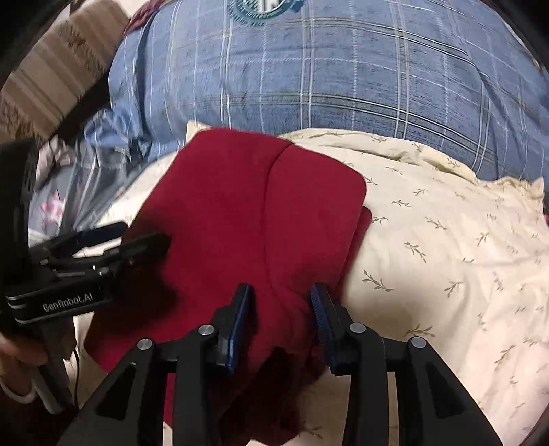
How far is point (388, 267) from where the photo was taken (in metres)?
0.153

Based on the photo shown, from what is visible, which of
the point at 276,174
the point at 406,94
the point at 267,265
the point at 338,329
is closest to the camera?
the point at 338,329

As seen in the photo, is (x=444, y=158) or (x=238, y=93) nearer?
(x=444, y=158)

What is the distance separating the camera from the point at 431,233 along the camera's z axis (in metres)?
0.165

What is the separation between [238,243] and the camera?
0.458ft

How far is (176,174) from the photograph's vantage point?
6.78 inches

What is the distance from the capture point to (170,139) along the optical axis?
40.3cm

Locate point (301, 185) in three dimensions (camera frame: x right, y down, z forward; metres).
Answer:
(0.017, -0.036, 0.151)

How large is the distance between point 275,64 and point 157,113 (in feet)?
0.939

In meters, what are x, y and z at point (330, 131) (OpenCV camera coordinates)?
(0.082, -0.158, 0.290)

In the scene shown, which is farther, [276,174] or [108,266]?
[276,174]

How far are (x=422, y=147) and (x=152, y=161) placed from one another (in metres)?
0.538

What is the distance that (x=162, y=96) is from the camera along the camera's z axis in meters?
0.344

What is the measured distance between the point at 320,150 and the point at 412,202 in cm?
15.0

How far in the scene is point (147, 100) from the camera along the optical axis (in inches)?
14.29

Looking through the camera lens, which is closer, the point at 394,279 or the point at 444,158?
the point at 394,279

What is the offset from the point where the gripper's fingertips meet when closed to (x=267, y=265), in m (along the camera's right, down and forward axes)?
(-0.007, -0.018, 0.001)

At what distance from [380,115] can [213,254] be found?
301 millimetres

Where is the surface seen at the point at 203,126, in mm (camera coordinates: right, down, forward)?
(-136, -200, 337)

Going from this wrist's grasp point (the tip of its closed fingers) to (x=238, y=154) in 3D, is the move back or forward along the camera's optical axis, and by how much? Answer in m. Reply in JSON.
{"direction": "forward", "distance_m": 0.038}

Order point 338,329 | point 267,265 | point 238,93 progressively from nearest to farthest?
point 338,329 → point 267,265 → point 238,93

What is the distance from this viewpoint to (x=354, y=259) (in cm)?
16.2

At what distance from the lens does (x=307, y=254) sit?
0.419 feet

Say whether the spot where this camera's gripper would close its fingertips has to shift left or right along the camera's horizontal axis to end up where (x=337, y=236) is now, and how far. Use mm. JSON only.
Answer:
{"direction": "right", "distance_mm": 37}

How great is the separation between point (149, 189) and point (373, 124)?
36.0 cm

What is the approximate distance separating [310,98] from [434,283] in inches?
11.78

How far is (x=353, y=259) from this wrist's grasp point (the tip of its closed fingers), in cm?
7.0
